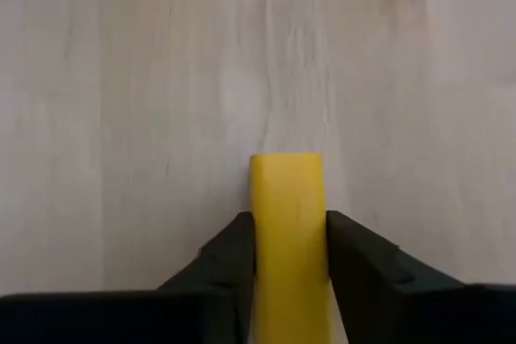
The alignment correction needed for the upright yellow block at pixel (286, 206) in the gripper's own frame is 0.002 m to the left and 0.013 m up.
